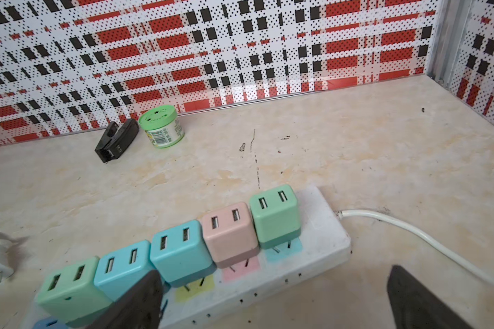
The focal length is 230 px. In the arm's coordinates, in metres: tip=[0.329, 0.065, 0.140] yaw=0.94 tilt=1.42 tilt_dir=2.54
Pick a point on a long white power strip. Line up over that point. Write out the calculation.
Long white power strip: pixel (323, 232)
Spot straight below the gripper: below the picture
Gap right in the picture: about 0.035 m
Gap up in the picture: about 0.088 m
Picture right, in the arm's axes = (cos(yaw), sin(yaw)) = (cos(0.94), sin(0.94)) = (0.590, 0.808)
Picture up, in the arm's axes = (-sin(yaw), cos(yaw)) = (-0.808, 0.590)
Move = gap right * picture right + gap up * picture up = 0.035 * (0.590, 0.808) + 0.088 * (-0.808, 0.590) = (-0.050, 0.080) m
New position = tip + move = (0.329, 0.065) + (-0.050, 0.080) = (0.279, 0.145) m
Length of the move = sqrt((-0.050)^2 + 0.080^2) = 0.094 m
Lined up before moving (within 0.02 m)? 0.094 >= 0.02, so no
